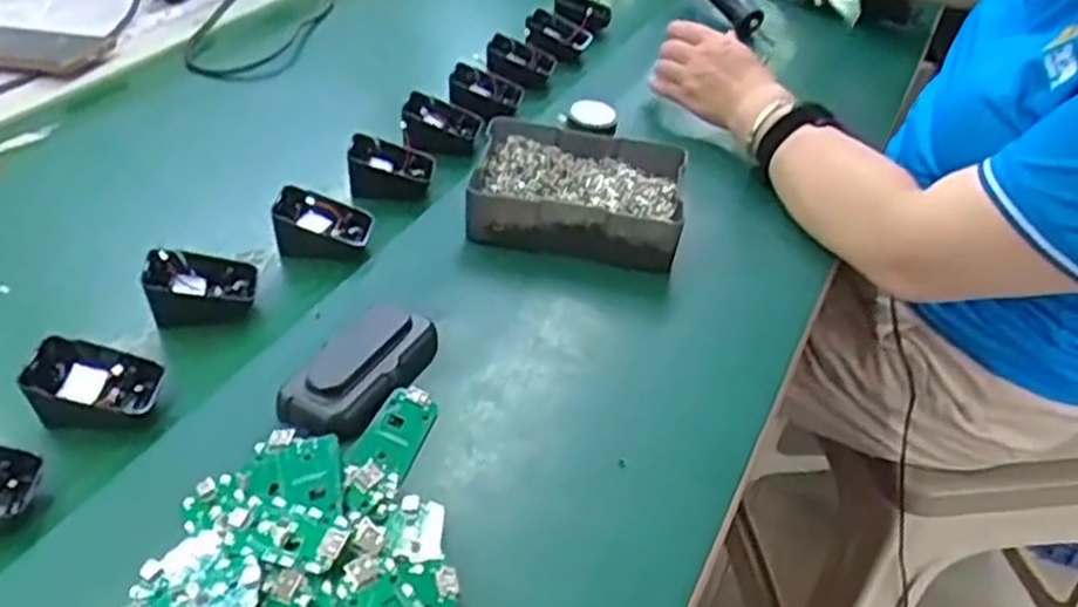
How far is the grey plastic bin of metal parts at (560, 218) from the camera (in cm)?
66.4
